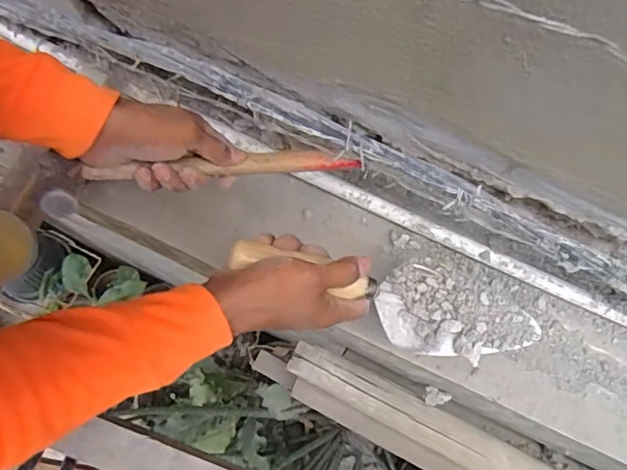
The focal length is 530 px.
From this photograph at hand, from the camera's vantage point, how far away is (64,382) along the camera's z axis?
1.210 ft

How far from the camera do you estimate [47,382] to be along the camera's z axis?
1.203 feet

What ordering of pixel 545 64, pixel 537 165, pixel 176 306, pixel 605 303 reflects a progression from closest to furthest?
pixel 545 64 < pixel 176 306 < pixel 537 165 < pixel 605 303

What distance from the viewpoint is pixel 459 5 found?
0.33 meters

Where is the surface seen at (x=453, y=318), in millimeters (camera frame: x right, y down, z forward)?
(135, 81, 507)

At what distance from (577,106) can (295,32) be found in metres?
0.23

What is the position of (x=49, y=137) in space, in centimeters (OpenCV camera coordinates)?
(-20.7, -7.7, 43.4)

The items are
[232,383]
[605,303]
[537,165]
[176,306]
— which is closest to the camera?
[176,306]

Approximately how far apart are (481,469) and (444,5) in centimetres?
59.8

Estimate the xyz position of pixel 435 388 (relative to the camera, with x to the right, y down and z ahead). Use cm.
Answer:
(16.3, 20.4, 70.5)

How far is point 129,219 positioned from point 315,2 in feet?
1.22

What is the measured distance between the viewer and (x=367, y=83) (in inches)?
18.61

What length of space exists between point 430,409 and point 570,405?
18.3cm

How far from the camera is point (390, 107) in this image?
0.50 meters

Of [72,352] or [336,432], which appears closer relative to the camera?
[72,352]

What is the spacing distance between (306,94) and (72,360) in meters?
0.33

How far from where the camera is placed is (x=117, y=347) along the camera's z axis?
38.4 cm

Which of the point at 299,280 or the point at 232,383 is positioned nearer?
the point at 299,280

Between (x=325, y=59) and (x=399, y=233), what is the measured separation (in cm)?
24.5

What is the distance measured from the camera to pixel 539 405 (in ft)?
1.90

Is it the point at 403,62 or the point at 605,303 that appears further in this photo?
the point at 605,303

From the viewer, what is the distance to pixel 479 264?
621mm

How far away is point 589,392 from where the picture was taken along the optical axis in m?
0.58
